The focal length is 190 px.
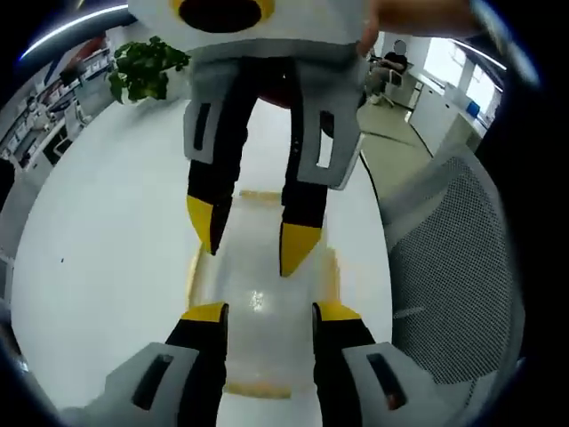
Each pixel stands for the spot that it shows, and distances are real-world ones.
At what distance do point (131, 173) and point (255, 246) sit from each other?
0.324 meters

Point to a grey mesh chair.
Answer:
[462,258]

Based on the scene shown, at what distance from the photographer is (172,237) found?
0.232 m

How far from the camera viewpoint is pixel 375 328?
173 mm

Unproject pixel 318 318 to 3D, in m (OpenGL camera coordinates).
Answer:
(0.020, -0.055, -0.087)

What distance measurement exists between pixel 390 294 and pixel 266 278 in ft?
0.526

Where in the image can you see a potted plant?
(147, 64)

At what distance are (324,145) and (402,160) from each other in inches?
68.88

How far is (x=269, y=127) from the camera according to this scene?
0.370 metres

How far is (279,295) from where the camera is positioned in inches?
7.84

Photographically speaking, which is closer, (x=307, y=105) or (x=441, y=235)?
(x=307, y=105)

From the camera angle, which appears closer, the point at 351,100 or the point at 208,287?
the point at 351,100

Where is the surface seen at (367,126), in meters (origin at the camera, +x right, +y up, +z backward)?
(1.017, 1.034, -1.861)

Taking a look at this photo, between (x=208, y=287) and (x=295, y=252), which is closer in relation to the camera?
(x=295, y=252)

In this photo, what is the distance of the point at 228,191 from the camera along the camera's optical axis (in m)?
0.118

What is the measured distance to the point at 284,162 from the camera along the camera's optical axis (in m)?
0.311

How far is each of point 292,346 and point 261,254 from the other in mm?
116

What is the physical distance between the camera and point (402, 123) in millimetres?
2051

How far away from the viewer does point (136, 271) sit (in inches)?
7.88

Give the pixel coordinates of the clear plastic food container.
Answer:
[260,298]
